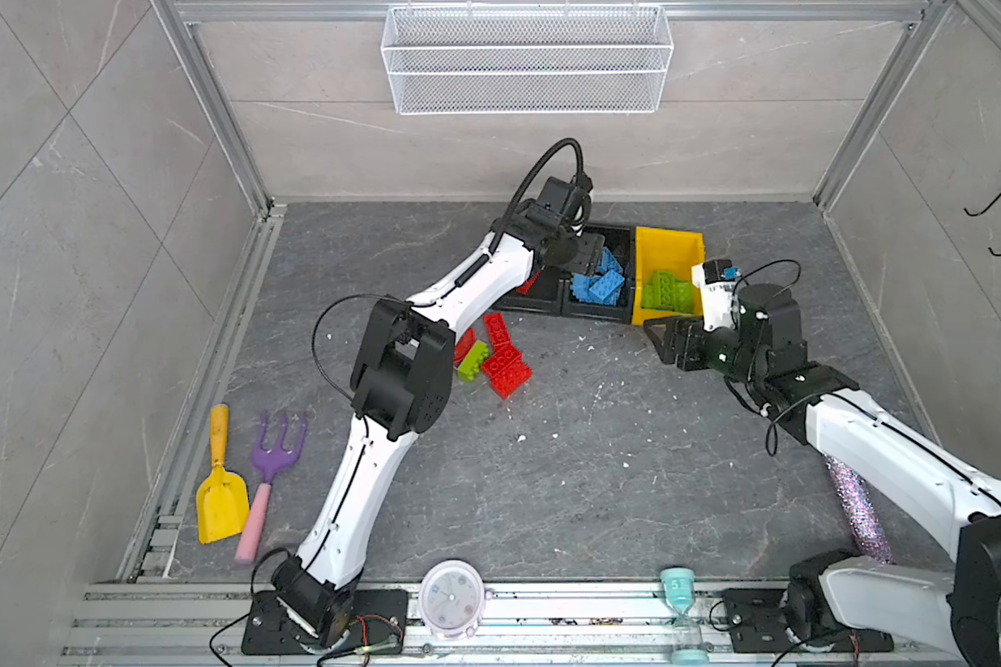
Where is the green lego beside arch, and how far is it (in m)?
(476, 356), 0.971 m
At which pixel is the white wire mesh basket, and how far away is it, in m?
(430, 56), 0.919 m
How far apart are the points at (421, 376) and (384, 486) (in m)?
0.151
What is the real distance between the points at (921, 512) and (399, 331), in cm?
50.3
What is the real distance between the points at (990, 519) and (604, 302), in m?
0.637
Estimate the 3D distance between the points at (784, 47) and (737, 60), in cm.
7.8
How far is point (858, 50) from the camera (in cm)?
101.1
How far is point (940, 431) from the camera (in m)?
0.963
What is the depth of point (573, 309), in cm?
101.4
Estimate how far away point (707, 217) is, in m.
1.212
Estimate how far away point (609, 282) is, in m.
1.044
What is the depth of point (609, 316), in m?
1.016
